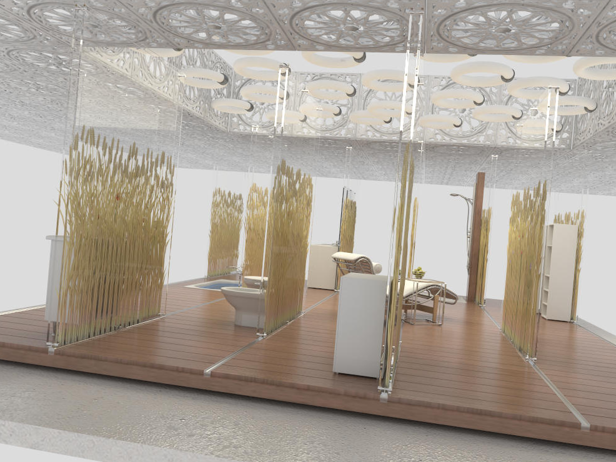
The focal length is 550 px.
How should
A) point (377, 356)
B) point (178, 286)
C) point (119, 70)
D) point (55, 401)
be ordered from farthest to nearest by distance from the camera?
point (178, 286) > point (119, 70) > point (377, 356) > point (55, 401)

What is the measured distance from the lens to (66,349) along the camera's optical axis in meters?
4.21

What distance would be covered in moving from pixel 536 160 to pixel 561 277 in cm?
360

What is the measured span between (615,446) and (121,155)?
4269 millimetres

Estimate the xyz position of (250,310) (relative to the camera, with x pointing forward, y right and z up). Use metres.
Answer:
(5.80, -0.60, -0.83)

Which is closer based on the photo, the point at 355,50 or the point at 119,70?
the point at 119,70

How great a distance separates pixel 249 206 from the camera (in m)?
8.53

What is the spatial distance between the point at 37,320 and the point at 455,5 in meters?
4.54

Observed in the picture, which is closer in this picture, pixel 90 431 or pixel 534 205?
pixel 90 431

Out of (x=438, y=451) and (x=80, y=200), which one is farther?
(x=80, y=200)

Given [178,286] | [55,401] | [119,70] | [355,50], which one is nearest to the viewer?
[55,401]

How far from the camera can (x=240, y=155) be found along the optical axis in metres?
11.6

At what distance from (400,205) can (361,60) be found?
9.50 feet

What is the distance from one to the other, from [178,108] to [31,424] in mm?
3605

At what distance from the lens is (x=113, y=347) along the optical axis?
439 cm

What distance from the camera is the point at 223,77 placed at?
7.64 m

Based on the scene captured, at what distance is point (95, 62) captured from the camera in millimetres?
4356

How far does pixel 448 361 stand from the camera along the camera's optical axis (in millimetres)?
4916

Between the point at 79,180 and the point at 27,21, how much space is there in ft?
6.73

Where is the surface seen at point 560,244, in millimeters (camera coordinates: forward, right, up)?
(8380, 3836, -204)

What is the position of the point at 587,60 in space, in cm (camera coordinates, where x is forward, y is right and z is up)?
(569, 288, 176)

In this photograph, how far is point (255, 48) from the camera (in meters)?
5.45

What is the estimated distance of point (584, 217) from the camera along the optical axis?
8310 mm
